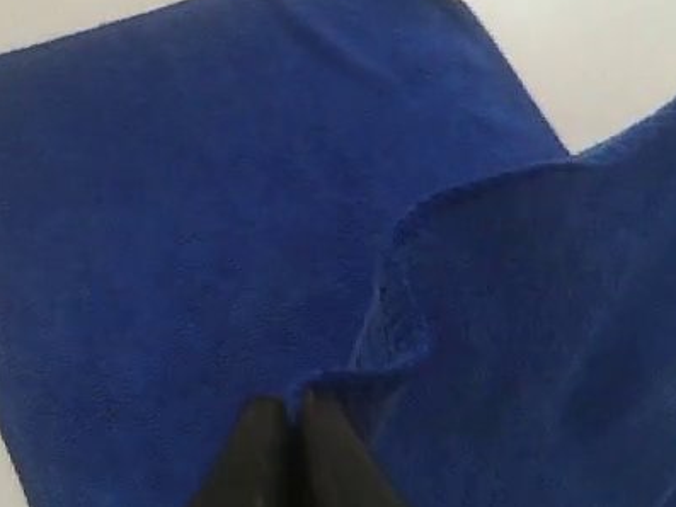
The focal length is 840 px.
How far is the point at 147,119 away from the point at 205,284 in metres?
0.09

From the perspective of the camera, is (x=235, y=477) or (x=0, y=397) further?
(x=0, y=397)

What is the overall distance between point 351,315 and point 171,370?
8.0 centimetres

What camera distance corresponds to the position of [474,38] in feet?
1.45

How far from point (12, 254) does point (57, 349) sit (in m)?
0.04

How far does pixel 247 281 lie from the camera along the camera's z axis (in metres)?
0.36

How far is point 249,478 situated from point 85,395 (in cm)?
24.6

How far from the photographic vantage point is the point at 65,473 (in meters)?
0.30

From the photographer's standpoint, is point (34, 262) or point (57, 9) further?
point (57, 9)

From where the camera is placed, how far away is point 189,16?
1.340ft

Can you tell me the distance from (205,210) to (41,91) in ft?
0.31

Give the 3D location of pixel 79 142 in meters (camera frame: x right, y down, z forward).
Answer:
(-0.114, -0.049, 0.363)

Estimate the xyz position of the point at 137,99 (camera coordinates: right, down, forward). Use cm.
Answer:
(-9.3, -7.1, 38.0)

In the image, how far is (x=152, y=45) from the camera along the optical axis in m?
0.40

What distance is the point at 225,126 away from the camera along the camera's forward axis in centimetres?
38.5

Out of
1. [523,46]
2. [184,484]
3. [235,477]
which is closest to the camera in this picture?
[235,477]

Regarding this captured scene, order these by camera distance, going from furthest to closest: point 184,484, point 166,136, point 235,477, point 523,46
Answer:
point 523,46 > point 166,136 > point 184,484 > point 235,477

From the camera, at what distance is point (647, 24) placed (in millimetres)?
482

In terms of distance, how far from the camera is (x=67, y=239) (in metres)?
0.34

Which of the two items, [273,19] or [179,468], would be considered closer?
[179,468]

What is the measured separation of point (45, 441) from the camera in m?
0.31

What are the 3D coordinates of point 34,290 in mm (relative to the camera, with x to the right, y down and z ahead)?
(-122, 15, 332)
